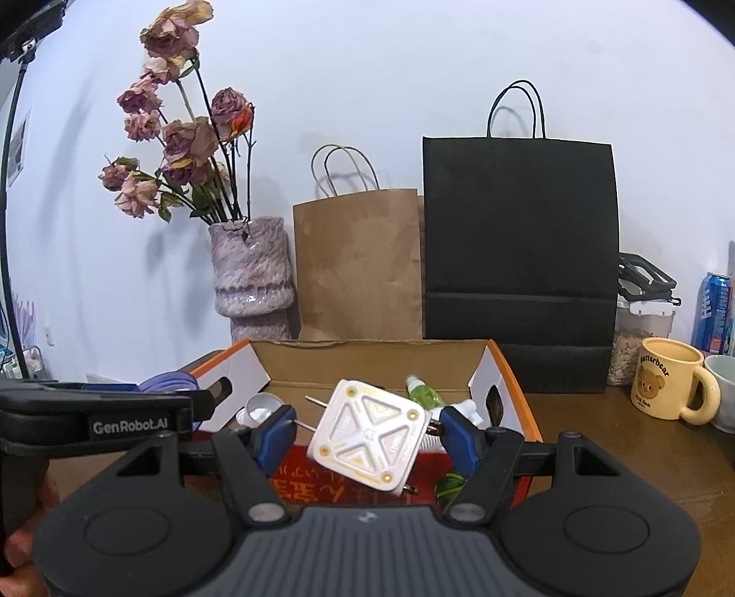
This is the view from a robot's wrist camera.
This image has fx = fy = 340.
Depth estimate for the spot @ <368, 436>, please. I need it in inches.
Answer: 4.8 inches
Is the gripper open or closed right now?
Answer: The gripper is partly open, with its blue-tipped jaws on either side of a pale object.
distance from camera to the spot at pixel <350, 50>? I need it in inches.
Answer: 17.3 inches
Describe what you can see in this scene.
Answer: A black gripper with blue jaw tips is in front of an open cardboard box with orange edges that holds several small items. Behind the box are a vase of dried-looking flowers, a brown paper bag and a black paper bag against a pale wall. A yellow mug with a bear on it stands on the brown table to the right.
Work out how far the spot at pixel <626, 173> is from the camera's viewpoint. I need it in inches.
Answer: 15.0 inches
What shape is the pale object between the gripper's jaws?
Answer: It is roughly square with rounded corners.
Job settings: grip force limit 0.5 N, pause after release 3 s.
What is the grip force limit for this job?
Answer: The grip force limit is 0.5 N.
